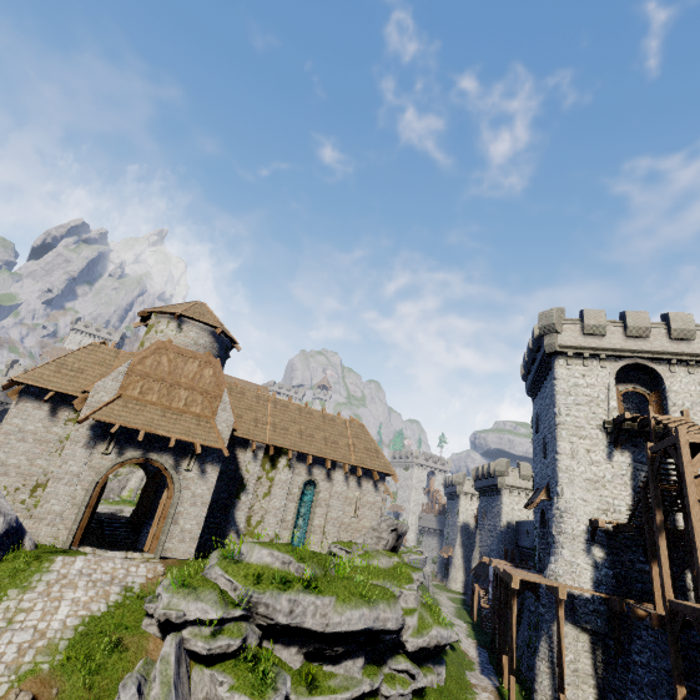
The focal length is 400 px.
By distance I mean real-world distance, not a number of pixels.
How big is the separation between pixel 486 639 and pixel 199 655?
30.2m

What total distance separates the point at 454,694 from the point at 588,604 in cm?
816

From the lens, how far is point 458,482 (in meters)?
68.4

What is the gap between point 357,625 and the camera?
15.0 meters

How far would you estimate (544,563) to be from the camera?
92.9ft

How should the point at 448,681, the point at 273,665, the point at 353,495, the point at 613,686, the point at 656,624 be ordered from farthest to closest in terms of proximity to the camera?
the point at 353,495 → the point at 448,681 → the point at 613,686 → the point at 656,624 → the point at 273,665

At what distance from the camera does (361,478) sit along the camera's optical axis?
27.0 m

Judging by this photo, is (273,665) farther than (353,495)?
No

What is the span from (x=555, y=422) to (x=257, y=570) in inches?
808

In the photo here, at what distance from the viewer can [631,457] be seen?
24.0 m

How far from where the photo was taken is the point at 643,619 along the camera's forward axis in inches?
706

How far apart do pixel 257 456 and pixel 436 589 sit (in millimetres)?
49949

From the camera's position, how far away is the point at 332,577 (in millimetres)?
16790

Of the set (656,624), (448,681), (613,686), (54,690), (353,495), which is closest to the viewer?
(54,690)

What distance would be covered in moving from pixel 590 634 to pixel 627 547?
4.92m

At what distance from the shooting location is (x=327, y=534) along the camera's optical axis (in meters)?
24.8

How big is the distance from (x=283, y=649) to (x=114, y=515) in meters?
20.4

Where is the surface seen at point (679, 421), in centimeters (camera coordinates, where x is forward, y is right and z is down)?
(2135, 1787, 386)

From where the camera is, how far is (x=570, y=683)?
1970 centimetres

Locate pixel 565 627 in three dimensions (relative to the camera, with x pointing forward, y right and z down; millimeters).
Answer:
(20911, 11116, 14212)

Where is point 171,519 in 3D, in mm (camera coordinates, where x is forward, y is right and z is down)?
(18218, -7837, 7469)

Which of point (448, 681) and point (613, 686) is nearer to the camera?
point (613, 686)

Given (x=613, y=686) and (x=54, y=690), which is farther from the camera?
(x=613, y=686)
